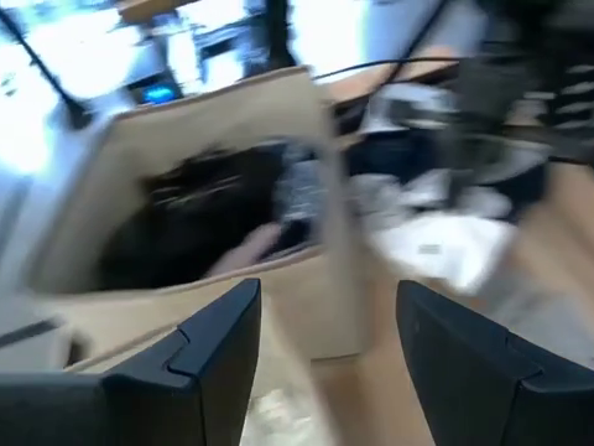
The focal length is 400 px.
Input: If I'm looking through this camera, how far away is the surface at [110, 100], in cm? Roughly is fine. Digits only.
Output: 278
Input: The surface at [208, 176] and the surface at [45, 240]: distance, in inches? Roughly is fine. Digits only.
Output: 7
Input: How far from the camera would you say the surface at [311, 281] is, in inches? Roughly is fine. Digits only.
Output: 13
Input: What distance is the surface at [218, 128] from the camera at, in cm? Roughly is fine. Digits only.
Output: 54
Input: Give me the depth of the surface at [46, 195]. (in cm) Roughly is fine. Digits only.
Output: 252
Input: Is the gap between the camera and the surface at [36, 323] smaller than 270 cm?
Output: Yes.
